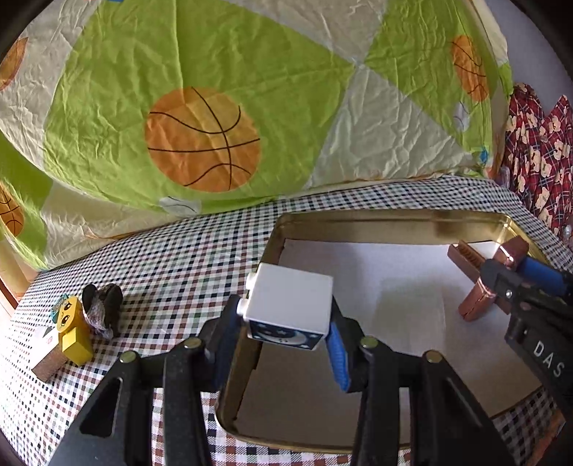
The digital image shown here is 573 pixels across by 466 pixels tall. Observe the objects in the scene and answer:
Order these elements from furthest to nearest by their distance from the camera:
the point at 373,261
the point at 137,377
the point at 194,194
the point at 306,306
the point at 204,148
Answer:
1. the point at 194,194
2. the point at 204,148
3. the point at 373,261
4. the point at 306,306
5. the point at 137,377

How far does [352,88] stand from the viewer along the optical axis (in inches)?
10.49

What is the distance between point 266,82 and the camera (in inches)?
9.62

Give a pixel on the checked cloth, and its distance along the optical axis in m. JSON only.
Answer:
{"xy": [178, 264], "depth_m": 0.264}

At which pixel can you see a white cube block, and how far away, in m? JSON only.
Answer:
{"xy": [293, 305], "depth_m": 0.097}

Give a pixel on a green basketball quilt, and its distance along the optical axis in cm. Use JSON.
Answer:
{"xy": [203, 104], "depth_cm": 24.1}

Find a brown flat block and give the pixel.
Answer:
(46, 363)

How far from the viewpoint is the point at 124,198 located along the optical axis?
29.1 cm

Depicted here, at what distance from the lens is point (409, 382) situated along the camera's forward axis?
6.0cm

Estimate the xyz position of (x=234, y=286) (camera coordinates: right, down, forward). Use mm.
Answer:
(-54, 54, 221)

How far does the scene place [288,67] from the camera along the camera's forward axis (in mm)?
238

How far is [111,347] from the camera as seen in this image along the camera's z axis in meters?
0.155

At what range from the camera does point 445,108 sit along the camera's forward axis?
11.66 inches

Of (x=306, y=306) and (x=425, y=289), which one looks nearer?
(x=306, y=306)

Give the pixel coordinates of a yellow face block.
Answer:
[74, 334]

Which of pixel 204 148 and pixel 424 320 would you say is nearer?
pixel 424 320

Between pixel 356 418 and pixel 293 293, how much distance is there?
9.5 centimetres

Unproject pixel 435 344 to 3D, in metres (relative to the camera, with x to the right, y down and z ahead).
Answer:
(0.114, 0.083, 0.126)

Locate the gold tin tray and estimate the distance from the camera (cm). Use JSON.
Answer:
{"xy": [360, 217], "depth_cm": 21.6}

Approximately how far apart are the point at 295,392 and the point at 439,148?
0.453 metres

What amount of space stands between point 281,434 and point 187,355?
9.2 centimetres

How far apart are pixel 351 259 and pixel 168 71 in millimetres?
322

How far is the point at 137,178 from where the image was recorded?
26.9cm
